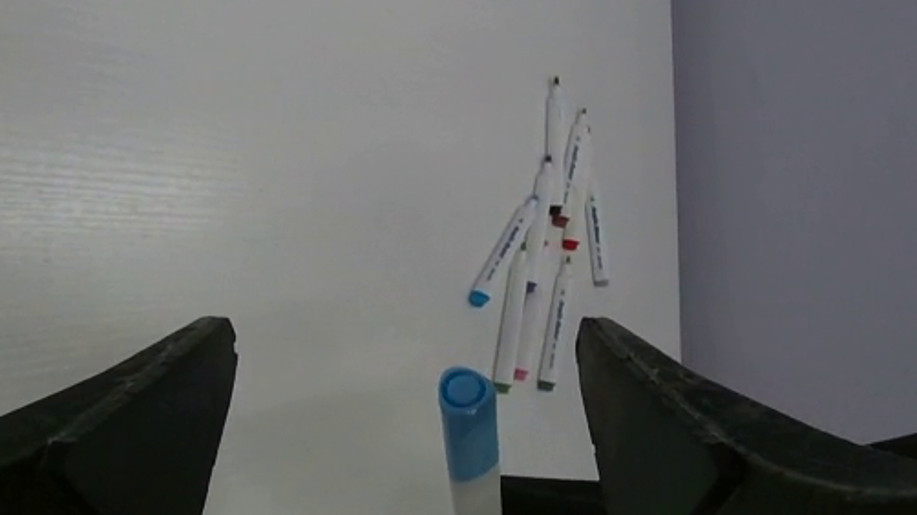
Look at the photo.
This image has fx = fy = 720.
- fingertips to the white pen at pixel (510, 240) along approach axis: 25.2 centimeters
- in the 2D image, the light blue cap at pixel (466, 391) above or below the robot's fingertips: Below
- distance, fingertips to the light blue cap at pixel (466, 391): 2.8 centimeters
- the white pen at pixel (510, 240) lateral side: Right
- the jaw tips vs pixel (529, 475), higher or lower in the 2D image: Higher
